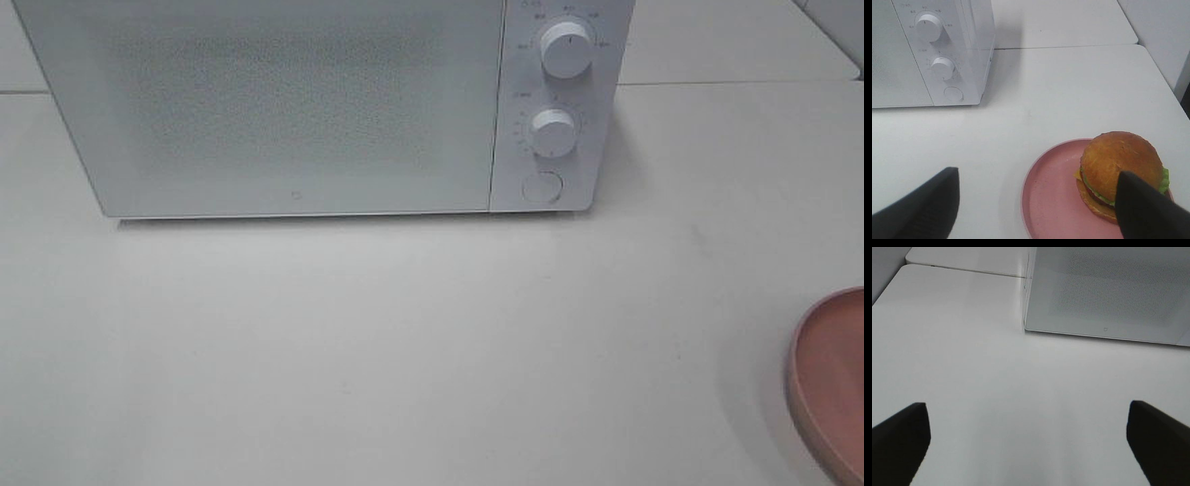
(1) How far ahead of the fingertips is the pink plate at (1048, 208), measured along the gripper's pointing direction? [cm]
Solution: 20.4 centimetres
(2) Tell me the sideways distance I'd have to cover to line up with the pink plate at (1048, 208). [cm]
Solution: right by 1.5 centimetres
